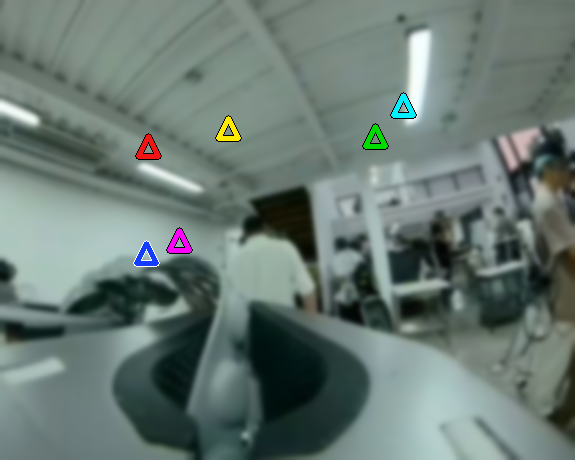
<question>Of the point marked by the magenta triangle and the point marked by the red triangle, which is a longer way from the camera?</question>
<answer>point marked by the magenta triangle</answer>
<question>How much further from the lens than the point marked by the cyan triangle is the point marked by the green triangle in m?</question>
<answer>0.61</answer>
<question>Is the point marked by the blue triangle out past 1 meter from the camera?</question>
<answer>yes</answer>
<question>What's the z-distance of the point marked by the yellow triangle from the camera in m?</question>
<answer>2.11</answer>
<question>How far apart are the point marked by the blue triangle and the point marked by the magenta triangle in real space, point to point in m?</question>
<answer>0.81</answer>
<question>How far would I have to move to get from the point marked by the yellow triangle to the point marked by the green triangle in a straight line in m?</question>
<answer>1.98</answer>
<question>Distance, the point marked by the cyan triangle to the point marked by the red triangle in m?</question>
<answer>3.00</answer>
